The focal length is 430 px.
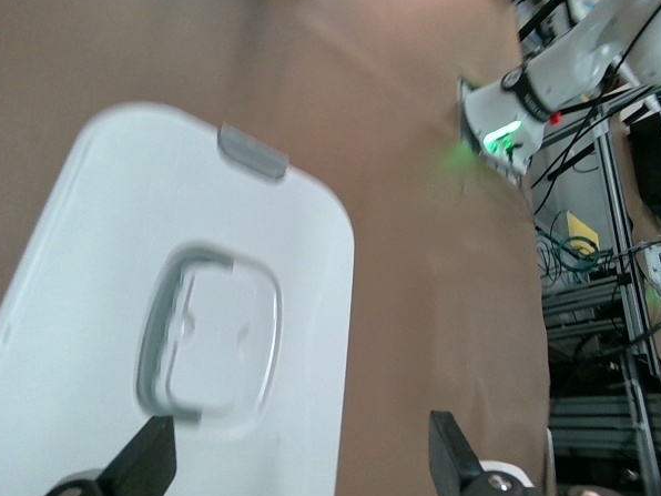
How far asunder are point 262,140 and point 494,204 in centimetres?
55.8

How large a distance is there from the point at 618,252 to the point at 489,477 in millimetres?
1740

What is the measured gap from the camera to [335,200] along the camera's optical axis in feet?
1.328

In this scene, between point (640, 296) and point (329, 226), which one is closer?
point (329, 226)

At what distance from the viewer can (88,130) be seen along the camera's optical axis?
28.9 centimetres

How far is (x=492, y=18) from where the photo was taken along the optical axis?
126.9 centimetres

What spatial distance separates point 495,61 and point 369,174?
0.723 m

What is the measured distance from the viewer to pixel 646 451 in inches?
49.27

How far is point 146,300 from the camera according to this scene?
0.279 m

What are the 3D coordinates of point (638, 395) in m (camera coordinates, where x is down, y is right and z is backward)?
(0.462, 0.964, -1.319)

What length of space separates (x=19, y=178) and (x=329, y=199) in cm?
28.7

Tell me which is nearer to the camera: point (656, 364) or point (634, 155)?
point (656, 364)

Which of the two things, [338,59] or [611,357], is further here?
[611,357]

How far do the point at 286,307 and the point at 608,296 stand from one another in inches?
61.91

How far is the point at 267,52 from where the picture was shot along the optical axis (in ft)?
2.118

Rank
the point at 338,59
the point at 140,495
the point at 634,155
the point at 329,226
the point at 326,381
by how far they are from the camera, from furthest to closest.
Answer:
the point at 634,155 > the point at 338,59 > the point at 329,226 > the point at 326,381 > the point at 140,495

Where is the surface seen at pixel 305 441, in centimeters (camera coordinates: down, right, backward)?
(14.4, -1.9, -31.5)

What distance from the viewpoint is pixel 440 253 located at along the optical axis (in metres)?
0.749

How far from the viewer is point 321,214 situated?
390 millimetres

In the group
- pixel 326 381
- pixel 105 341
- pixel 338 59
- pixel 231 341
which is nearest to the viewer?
pixel 105 341

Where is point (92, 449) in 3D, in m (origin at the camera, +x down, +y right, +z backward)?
(0.114, -0.135, -0.239)

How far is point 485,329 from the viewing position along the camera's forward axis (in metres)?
0.759

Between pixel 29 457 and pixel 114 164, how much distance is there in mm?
181
